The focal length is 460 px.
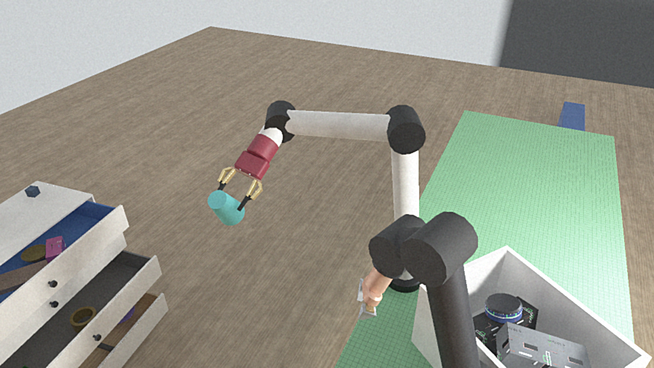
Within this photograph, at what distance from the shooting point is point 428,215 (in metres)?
1.720

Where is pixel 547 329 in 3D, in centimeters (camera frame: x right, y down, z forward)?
(57.4, 38.0, 119.6)

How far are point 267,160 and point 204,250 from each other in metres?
1.550

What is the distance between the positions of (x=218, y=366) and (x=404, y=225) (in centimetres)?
142.8

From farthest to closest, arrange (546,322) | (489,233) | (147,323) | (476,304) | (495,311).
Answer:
1. (147,323)
2. (489,233)
3. (476,304)
4. (546,322)
5. (495,311)

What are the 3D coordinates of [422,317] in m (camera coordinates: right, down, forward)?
(0.244, 0.344, 1.176)

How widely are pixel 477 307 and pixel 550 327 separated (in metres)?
0.205

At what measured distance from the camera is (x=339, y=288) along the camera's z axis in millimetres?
2413

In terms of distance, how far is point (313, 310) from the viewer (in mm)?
2294

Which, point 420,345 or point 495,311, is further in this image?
point 420,345

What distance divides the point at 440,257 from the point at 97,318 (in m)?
1.540

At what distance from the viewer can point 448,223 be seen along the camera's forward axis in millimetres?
827

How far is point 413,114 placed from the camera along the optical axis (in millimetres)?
1131

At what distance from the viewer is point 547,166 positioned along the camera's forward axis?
78.65 inches

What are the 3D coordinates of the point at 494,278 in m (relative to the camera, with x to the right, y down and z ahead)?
(0.473, 0.267, 1.294)

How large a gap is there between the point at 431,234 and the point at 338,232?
200.0cm

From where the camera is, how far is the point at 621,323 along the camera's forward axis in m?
1.308

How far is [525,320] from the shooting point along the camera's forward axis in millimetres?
1138

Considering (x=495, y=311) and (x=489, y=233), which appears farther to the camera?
(x=489, y=233)

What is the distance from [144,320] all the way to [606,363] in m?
1.841

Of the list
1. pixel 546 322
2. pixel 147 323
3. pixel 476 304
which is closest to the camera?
pixel 546 322

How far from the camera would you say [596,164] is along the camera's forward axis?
201.0 cm

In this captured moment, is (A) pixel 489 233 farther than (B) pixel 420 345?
Yes
